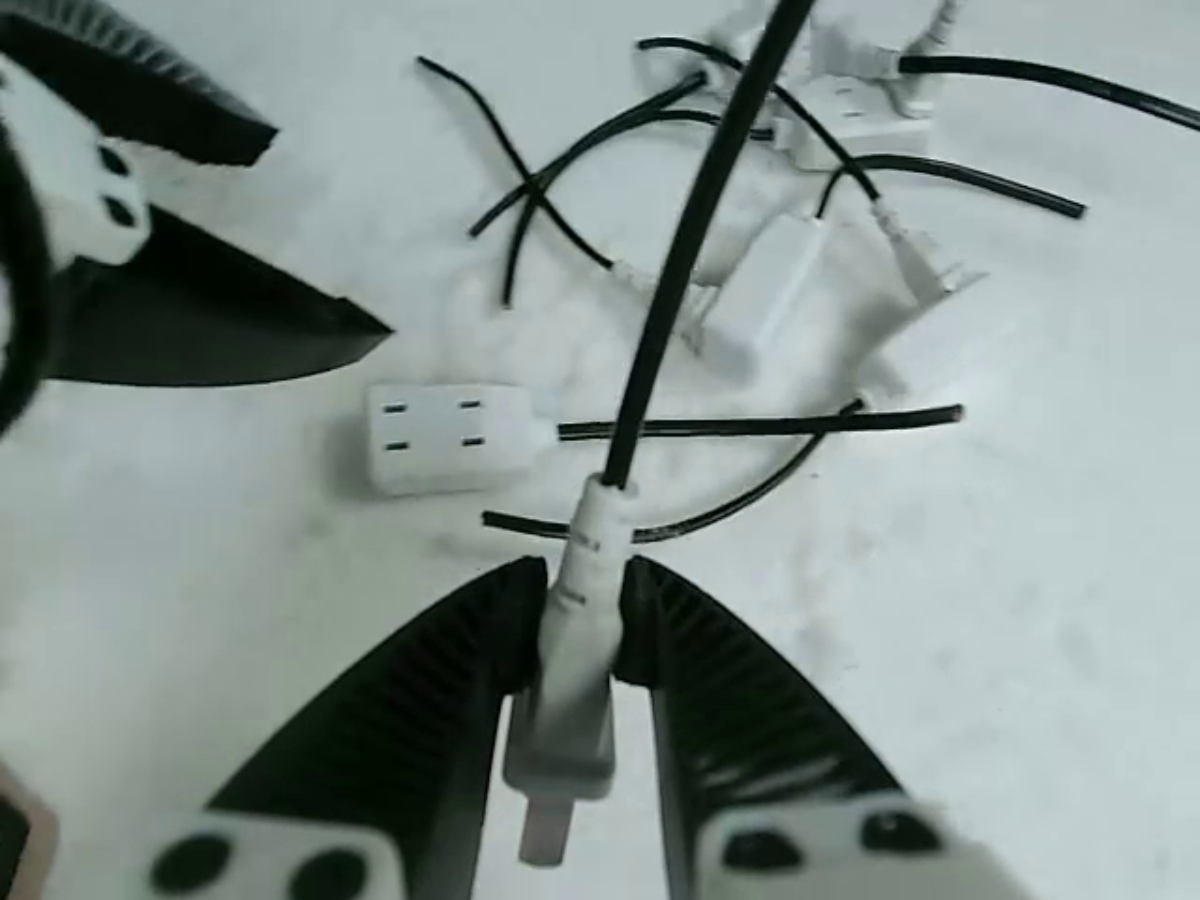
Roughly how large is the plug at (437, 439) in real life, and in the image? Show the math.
Physical size ~ 5.6 cm
Endpoints: (368, 439), (555, 439)
Size in the image = 555 - 368 = 187 px
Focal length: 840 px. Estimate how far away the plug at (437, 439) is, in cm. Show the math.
Distance from the camera = focal length * physical size / size in the image = 840 * 5.6 / 187 = 25.2 cm
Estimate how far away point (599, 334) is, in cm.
28.0
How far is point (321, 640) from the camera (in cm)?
23.8
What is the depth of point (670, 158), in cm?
30.9
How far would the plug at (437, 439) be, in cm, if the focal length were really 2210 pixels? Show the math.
Distance from the camera = focal length * physical size / size in the image = 2210 * 5.6 / 187 = 66.2 cm
